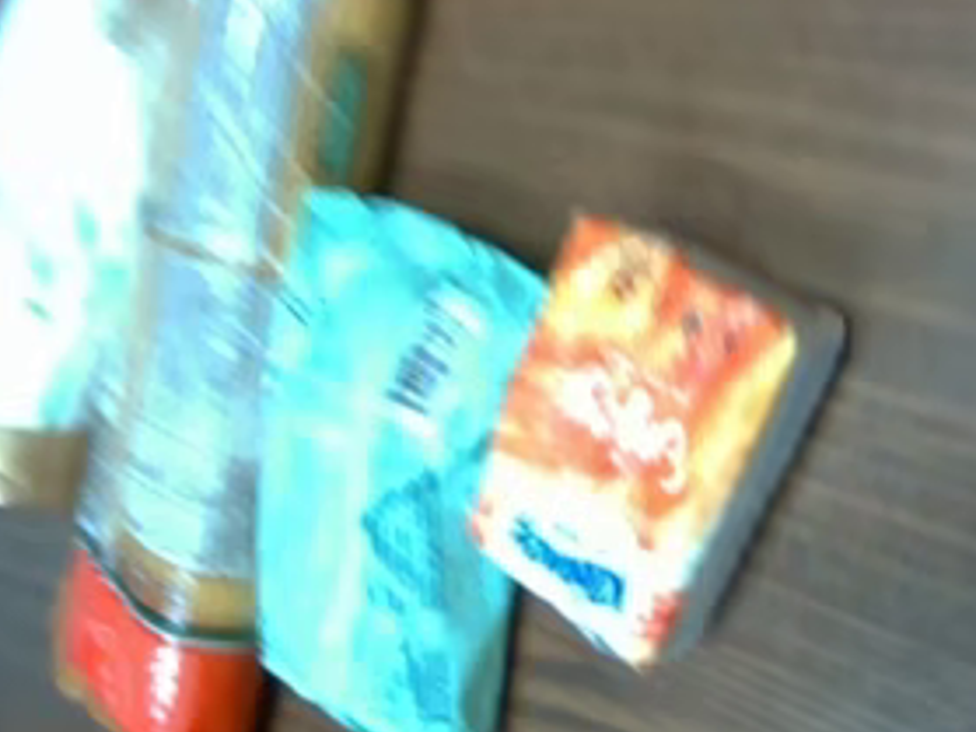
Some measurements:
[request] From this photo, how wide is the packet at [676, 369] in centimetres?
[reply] 5.4
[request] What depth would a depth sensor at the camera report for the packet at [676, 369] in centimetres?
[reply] 21.1
